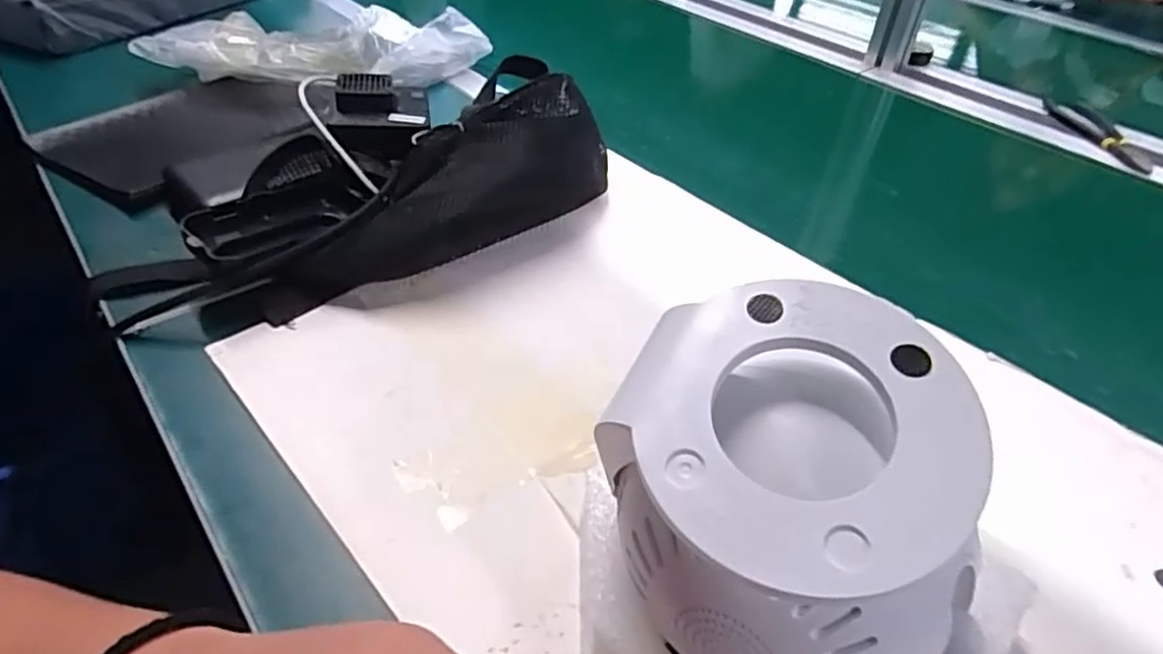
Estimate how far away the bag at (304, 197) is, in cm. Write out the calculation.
Edge pixels: (91, 295), (589, 108)
Real size across the view ≈ 35.0 cm
Apparent size = sqrt((589 - 91)^2 + (295 - 108)^2) = 532 px
Focal length ≈ 680 px
Distance = focal length * real size / apparent size = 680 * 35.0 / 532 = 44.7 cm
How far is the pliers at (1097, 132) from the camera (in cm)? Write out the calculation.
Edge pixels: (1043, 97), (1152, 169)
Real size across the view ≈ 13.9 cm
Apparent size = sqrt((1152 - 1043)^2 + (169 - 97)^2) = 131 px
Distance = focal length * real size / apparent size = 680 * 13.9 / 131 = 72.2 cm
